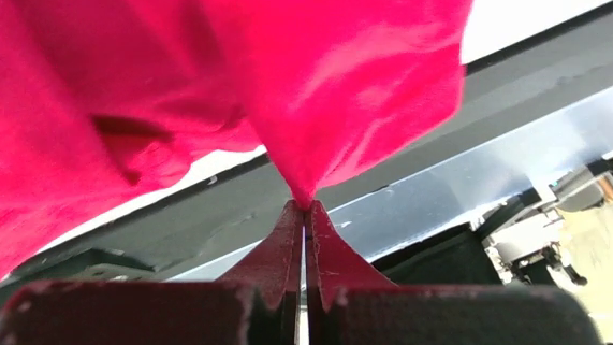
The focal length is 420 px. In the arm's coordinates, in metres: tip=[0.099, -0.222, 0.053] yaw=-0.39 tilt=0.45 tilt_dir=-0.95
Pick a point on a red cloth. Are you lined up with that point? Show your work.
Red cloth: at (146, 32)
Where the gripper would land: (262, 112)
Error right in the picture ≈ -0.027 m
Error up in the picture ≈ 0.058 m
Picture right, in the arm's axes = (cos(yaw), sin(yaw)) = (cos(-0.39), sin(-0.39)) = (0.925, -0.380)
Picture up, in the arm's axes = (-sin(yaw), cos(yaw)) = (0.380, 0.925)
Move = error right × picture right + error up × picture up = -0.027 × (0.925, -0.380) + 0.058 × (0.380, 0.925) = (-0.003, 0.064) m
Goal = tip + move = (0.099, -0.222) + (-0.003, 0.064) = (0.096, -0.158) m
Distance to move = √((-0.003)² + 0.064²) = 0.064 m
Lined up (within 0.02 m)? 0.064 ≥ 0.02, so no
